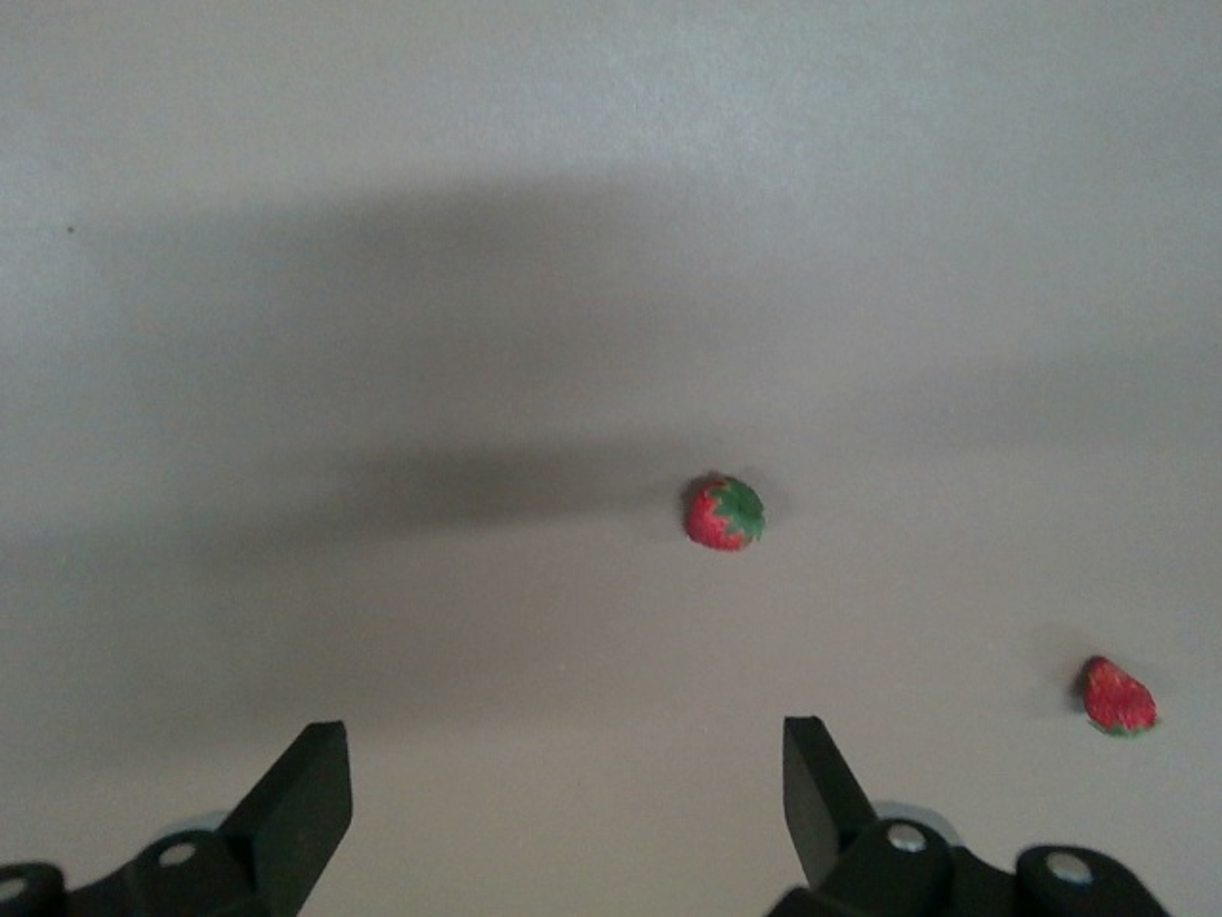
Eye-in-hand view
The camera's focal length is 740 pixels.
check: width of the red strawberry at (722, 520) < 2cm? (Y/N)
N.
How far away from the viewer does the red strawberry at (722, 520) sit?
Approximately 32.6cm.
